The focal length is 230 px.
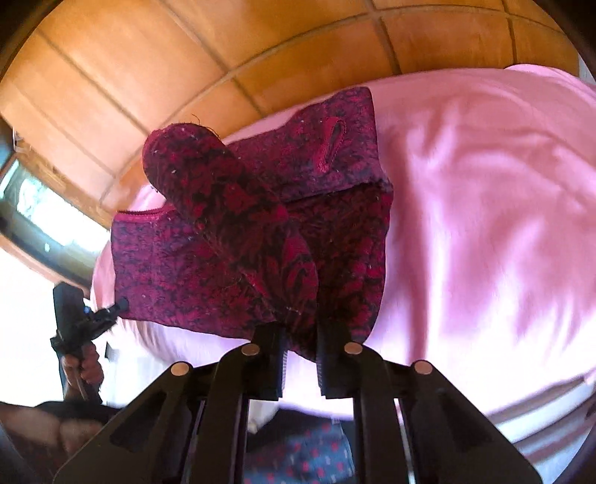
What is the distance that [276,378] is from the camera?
6.9 centimetres

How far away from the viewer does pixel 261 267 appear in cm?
11.8

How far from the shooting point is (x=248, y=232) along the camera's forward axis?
0.119 m

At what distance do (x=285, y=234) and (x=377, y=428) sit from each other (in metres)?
0.099

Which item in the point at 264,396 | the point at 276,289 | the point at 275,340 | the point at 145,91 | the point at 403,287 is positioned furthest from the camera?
the point at 145,91

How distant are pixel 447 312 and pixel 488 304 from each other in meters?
0.041

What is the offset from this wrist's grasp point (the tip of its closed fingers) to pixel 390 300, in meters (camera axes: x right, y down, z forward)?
(0.082, 0.007, 0.063)

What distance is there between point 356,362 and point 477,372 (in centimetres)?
15.3

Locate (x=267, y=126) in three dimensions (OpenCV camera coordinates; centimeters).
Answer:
(-7.4, -30.1, 49.9)

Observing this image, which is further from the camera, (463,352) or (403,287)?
(403,287)

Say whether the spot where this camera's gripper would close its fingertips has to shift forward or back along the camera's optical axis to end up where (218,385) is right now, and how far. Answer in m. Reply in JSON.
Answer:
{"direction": "back", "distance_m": 0.070}

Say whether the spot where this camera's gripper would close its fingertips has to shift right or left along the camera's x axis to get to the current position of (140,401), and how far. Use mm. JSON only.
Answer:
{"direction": "left", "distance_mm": 49}

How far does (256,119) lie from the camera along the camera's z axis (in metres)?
0.581

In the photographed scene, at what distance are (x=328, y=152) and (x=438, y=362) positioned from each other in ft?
0.770

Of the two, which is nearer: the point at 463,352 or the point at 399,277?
the point at 463,352

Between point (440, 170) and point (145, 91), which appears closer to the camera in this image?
point (440, 170)

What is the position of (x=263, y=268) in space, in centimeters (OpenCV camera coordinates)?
(-1.8, 0.9, 11.8)

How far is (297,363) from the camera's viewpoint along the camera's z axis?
8.14 inches

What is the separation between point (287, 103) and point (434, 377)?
646 mm

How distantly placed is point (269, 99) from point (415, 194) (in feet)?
1.639

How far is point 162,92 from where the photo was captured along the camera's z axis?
0.465 meters

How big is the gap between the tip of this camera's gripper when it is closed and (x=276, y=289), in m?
0.025

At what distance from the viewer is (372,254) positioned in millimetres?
175

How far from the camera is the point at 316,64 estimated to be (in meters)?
0.412

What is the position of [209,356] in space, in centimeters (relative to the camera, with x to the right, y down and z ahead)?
(-11.8, 13.9, 26.8)

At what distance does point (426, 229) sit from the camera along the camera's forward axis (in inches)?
7.89

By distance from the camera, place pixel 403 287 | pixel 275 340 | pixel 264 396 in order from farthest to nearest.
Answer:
pixel 403 287 → pixel 275 340 → pixel 264 396
